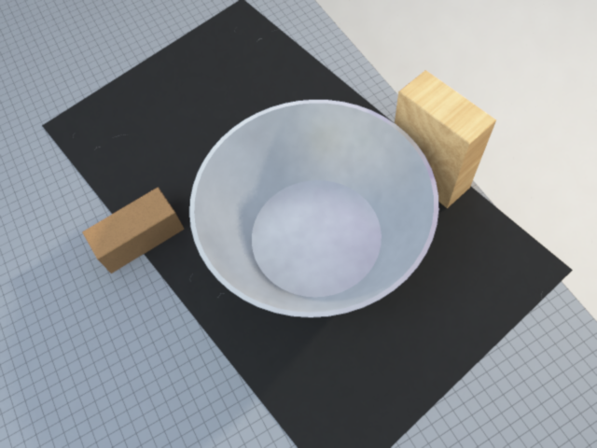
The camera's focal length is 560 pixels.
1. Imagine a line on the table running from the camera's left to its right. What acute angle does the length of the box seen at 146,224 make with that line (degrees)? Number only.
34
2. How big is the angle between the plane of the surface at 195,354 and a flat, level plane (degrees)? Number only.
0
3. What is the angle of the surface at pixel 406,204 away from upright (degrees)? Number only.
28
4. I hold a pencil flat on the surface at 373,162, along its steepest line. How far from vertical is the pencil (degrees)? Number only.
29
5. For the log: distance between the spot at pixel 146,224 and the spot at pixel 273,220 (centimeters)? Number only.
12.1
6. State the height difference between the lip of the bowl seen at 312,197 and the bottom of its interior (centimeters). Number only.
7.4
